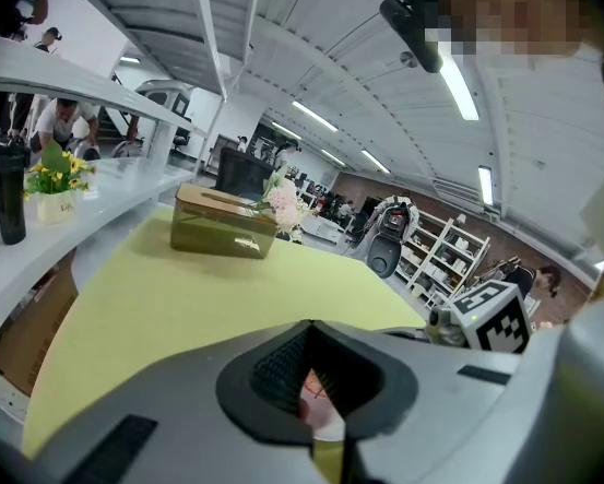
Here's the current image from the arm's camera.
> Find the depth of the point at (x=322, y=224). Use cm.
361.4 cm
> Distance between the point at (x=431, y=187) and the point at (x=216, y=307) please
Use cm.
560.5 cm
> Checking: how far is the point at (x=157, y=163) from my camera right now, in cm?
122.3 cm
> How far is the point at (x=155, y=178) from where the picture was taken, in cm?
84.8 cm
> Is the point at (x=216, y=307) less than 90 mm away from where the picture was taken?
nope
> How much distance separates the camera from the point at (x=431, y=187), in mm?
3913 mm
